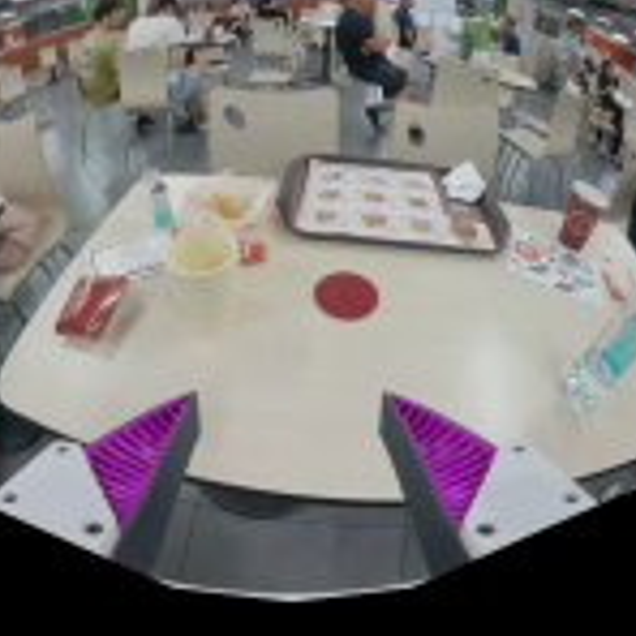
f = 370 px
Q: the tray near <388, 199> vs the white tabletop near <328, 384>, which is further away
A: tray
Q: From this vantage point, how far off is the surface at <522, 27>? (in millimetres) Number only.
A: 4283
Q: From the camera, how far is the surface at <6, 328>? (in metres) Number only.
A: 1.300
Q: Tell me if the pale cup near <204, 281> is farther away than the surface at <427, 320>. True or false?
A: False
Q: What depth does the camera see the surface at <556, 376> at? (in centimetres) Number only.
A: 44.2
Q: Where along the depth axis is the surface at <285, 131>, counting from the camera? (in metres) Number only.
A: 0.876
